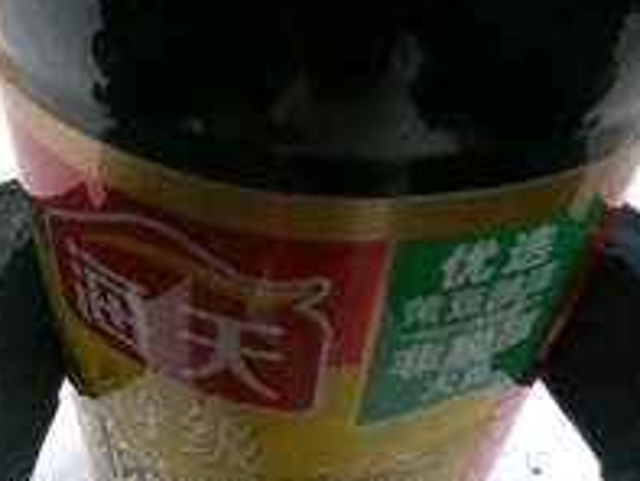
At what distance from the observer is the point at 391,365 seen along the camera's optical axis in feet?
0.218

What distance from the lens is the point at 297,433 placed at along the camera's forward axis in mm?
71

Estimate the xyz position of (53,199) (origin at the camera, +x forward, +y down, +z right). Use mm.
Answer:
(63, -4, -24)

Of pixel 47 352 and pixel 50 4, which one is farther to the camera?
pixel 47 352

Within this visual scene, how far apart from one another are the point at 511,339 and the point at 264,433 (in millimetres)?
27

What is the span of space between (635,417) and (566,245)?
3.1 cm

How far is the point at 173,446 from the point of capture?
0.247 feet

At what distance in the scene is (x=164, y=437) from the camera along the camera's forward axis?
0.075m

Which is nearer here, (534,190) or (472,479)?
(534,190)

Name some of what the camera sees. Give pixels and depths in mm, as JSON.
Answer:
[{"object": "soy sauce bottle", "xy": [303, 284], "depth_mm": 59}]

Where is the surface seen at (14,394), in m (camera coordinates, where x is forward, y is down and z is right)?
(0.078, 0.018, -0.035)

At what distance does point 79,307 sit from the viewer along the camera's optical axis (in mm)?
70

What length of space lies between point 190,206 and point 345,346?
19 mm

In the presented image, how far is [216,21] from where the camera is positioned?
1.80 inches

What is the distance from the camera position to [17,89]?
0.189 ft

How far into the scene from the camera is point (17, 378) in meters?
0.078
